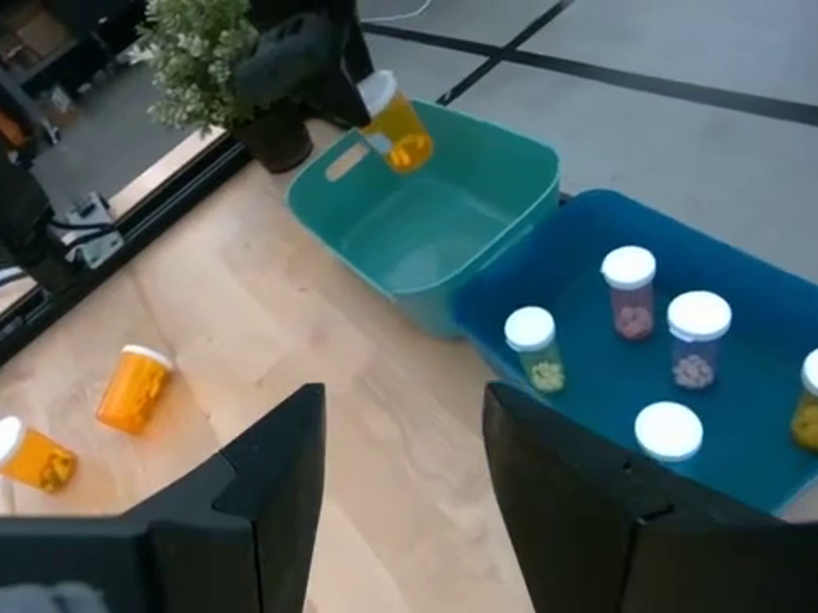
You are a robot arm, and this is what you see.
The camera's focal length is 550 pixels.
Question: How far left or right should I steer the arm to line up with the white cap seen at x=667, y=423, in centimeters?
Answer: Probably 13.0 cm to the right.

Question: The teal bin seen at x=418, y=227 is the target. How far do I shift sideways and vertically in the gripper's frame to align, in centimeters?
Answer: To line the gripper up with the teal bin seen at x=418, y=227 in its own frame, it should move 4.9 cm to the right and 4.6 cm down.

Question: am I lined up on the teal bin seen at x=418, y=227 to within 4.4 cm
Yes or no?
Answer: No

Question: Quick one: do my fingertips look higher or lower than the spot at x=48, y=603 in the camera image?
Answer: The fingertips are higher in the camera image.

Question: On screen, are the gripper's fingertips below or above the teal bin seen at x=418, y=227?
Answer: In the picture, the gripper's fingertips are below the teal bin seen at x=418, y=227.

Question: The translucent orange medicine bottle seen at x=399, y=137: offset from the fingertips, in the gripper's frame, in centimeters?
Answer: Move the gripper 2.7 cm to the right, 3.2 cm up and 34.0 cm forward.

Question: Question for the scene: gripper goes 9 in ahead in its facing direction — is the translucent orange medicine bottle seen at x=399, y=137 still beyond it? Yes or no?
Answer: Yes

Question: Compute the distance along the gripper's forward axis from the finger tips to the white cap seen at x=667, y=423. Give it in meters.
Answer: 0.113 m along the approach axis.

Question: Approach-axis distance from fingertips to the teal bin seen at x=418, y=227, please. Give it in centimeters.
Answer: I'd say 38.2 cm.

